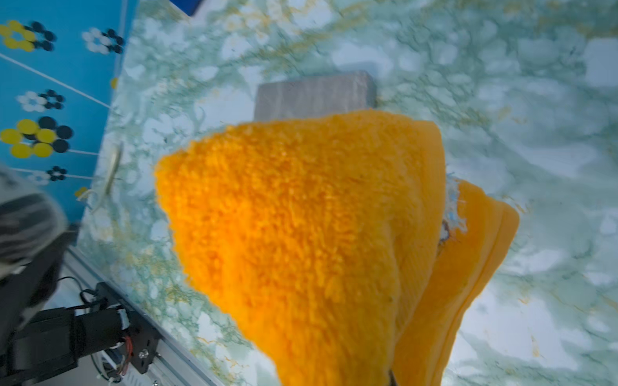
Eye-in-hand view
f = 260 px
Of the spot at pixel (x=208, y=376) and the spot at pixel (x=277, y=187), the more distant from the viewpoint is the spot at pixel (x=208, y=376).
The depth at the spot at pixel (x=97, y=124) is 66.0 cm.
For the spot at pixel (x=589, y=88) versus the spot at pixel (x=313, y=154), the deeper object is the spot at pixel (x=589, y=88).
The z-distance from the camera to the spot at pixel (x=94, y=272) is 56.9 cm.
Relative to the camera, the spot at pixel (x=201, y=154) sits at a depth of 6.7 cm.
